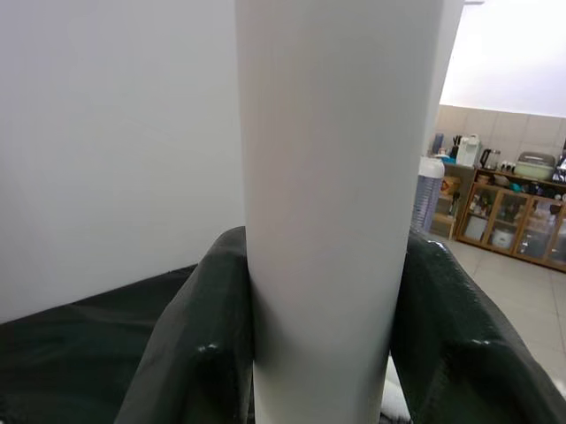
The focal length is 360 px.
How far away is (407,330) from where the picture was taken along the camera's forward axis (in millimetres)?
68

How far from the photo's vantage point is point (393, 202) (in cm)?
6.1

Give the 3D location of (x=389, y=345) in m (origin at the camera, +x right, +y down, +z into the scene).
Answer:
(0.022, 0.028, 0.078)

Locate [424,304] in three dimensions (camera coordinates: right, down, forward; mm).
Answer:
(24, 15, 62)

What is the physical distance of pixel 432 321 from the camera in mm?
59

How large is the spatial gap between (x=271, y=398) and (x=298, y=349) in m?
0.020

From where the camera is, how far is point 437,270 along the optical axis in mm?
67

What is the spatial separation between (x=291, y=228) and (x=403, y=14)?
0.037m

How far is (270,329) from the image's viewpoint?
0.232 ft

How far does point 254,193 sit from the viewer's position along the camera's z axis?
0.212 feet

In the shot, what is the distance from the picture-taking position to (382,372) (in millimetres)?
79

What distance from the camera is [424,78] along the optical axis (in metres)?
0.059

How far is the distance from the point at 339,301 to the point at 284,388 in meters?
0.026

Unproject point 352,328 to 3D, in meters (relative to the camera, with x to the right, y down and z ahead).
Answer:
(0.012, 0.021, 0.066)

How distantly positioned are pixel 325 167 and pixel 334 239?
1.2 cm

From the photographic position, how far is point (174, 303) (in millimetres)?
62

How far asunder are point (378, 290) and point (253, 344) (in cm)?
2.9
